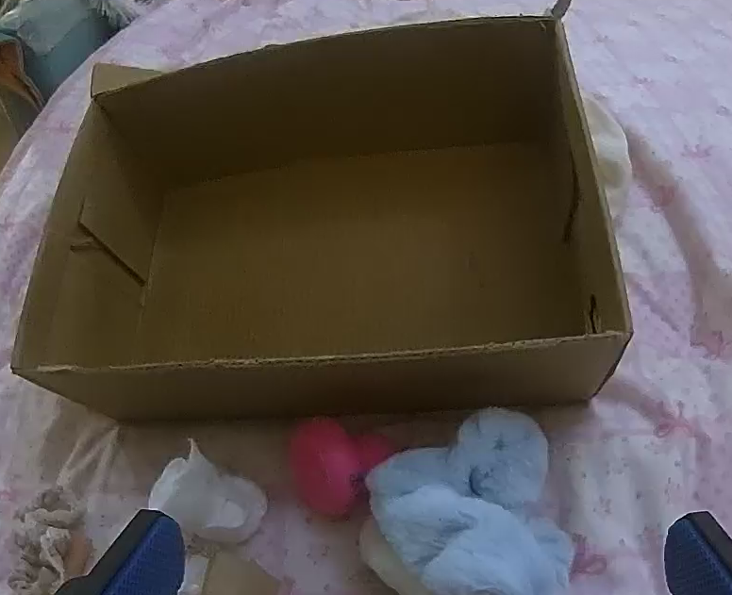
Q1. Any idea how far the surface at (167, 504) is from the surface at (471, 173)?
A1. 26.4 centimetres

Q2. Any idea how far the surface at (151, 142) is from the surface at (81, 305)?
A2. 12.4 centimetres

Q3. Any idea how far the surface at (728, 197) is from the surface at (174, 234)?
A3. 40.1 centimetres

